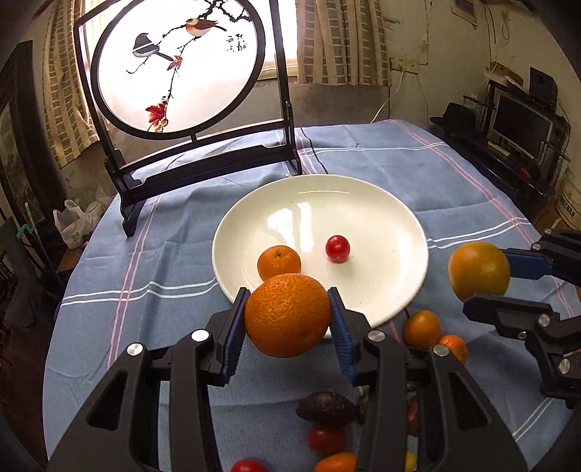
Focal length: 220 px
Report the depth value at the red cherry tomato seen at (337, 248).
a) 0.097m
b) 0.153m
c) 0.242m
c)
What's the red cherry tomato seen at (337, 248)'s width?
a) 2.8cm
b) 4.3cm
a)
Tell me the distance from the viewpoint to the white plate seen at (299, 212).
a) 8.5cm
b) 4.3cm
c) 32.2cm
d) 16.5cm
c)
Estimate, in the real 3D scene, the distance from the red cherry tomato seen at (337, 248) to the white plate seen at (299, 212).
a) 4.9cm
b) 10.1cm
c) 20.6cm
b)
